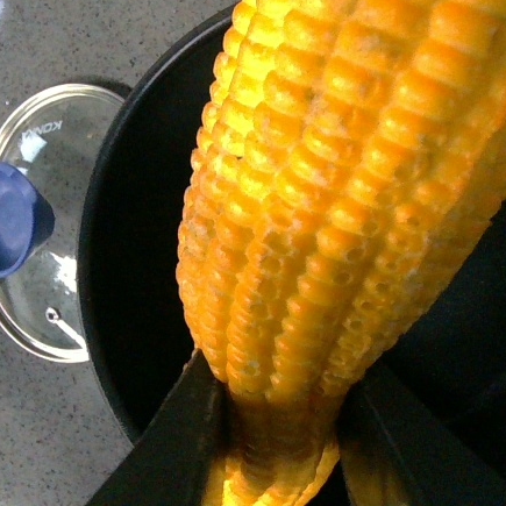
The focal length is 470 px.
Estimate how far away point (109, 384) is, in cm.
16.2
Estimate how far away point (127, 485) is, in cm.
5.9
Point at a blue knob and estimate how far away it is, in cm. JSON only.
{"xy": [5, 215], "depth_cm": 23.4}
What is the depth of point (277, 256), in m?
0.065
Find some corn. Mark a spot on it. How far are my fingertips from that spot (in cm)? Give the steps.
Where the fingertips would meet: pixel (276, 336), depth ≈ 10.0 cm
Corn: pixel (393, 84), depth ≈ 5.7 cm
Forward = object depth - fingertip depth = 5.7 - 10.0 = -4.3 cm
Right of the fingertips ≈ 1.1 cm
Down from the fingertips ≈ -4.1 cm
Distance = sqrt(forward^2 + right^2 + down^2) = sqrt((-4.3)^2 + 1.1^2 + (-4.1)^2) = 6.0 cm
